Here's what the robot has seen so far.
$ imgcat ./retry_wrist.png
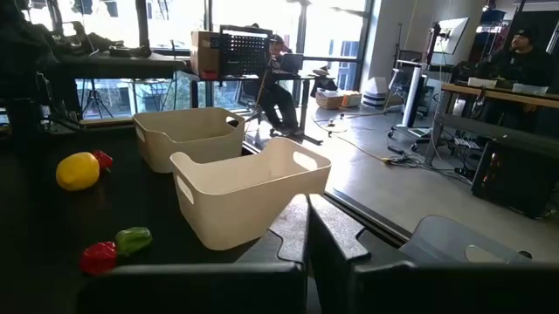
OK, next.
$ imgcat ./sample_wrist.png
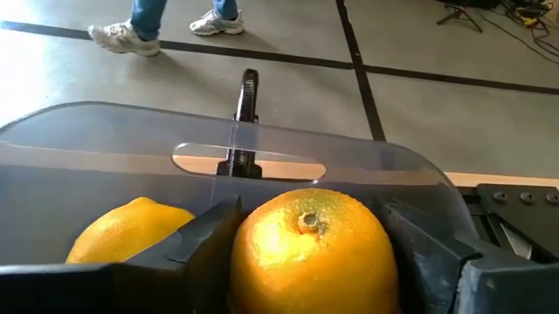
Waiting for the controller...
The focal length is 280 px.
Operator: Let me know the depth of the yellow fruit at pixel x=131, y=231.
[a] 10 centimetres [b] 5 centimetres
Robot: a
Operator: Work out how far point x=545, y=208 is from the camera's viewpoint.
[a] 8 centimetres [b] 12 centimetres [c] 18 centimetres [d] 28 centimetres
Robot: c
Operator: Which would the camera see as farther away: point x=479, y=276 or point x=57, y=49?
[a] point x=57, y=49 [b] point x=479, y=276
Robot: a
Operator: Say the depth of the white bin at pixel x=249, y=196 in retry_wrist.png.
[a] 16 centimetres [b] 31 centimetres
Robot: b
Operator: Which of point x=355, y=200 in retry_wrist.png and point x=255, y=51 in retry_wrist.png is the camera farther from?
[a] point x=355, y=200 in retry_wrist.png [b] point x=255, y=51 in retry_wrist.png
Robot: b
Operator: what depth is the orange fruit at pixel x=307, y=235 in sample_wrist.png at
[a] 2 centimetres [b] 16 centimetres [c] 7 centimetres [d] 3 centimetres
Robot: c
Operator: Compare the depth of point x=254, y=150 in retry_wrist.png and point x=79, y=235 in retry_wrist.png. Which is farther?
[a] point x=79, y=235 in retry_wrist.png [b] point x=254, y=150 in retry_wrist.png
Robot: b
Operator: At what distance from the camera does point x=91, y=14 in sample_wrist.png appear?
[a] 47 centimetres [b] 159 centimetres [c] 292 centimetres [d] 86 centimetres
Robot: b
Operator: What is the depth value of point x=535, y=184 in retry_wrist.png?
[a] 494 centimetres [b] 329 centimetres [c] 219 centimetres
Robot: c
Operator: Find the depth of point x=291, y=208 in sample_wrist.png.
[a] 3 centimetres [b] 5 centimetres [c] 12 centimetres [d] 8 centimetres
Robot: d
